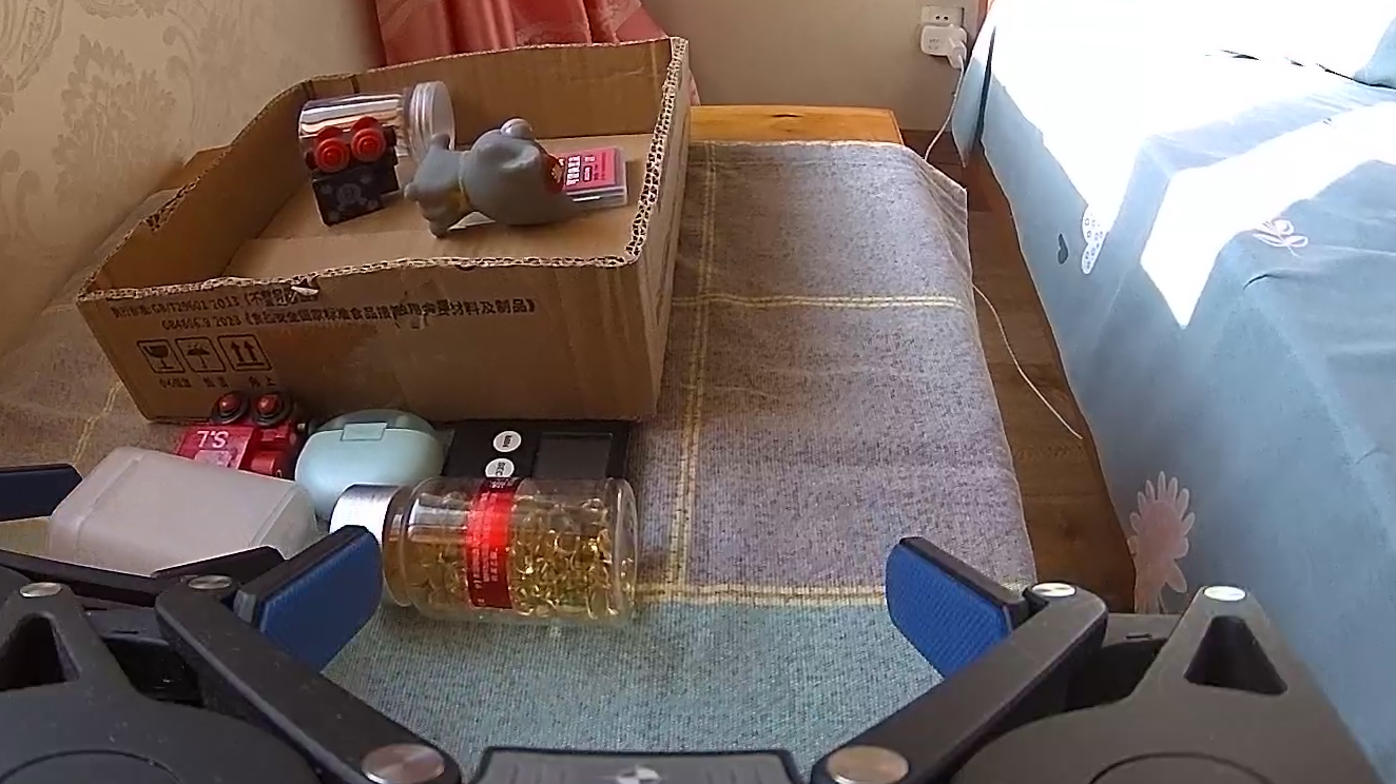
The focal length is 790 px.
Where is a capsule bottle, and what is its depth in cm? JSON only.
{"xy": [517, 551], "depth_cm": 21.8}
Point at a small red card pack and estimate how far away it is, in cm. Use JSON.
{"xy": [596, 170], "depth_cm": 41.1}
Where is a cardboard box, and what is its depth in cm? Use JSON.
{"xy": [411, 338], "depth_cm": 27.9}
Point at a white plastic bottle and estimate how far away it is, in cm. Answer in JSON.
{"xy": [179, 514], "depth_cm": 22.4}
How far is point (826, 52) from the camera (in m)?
1.443
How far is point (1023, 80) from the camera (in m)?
1.042
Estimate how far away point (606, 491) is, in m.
0.229
